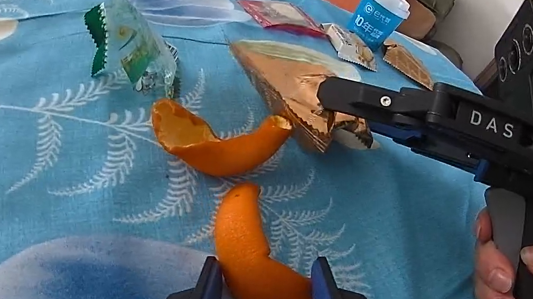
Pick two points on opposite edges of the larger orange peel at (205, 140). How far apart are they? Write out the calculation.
Real size ≈ 5.8 cm
Endpoints: (154, 133), (277, 150)
Size in the image = √((277 − 154)² + (150 − 133)²) = 124 px
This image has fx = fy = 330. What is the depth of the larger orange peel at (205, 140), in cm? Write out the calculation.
Depth = focal length × real size ÷ size in the image = 330 × 5.8 ÷ 124 = 15.4 cm
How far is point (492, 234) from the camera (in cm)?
15.3
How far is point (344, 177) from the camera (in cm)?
19.3
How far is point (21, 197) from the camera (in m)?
0.106
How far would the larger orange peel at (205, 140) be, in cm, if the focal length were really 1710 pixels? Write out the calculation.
Depth = focal length × real size ÷ size in the image = 1710 × 5.8 ÷ 124 = 80.0 cm
